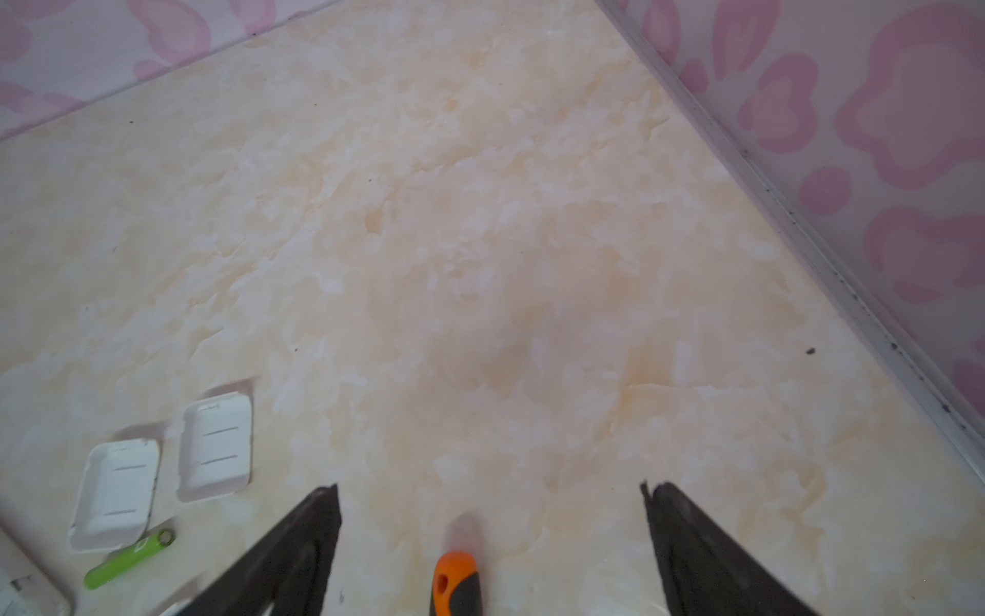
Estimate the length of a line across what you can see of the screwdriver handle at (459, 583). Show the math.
Physical span ~ 2.2 cm
Endpoints: (433, 583), (479, 583)
Span in the image = 479 - 433 = 46 px
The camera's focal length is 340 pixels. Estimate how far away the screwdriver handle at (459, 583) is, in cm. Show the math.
Depth = focal length * physical span / span in the image = 340 * 2.2 / 46 = 16.3 cm
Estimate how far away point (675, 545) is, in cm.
7.9
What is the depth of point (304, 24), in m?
0.334
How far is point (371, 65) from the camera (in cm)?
30.6
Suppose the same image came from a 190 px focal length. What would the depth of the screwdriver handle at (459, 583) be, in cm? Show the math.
Depth = focal length * physical span / span in the image = 190 * 2.2 / 46 = 9.1 cm
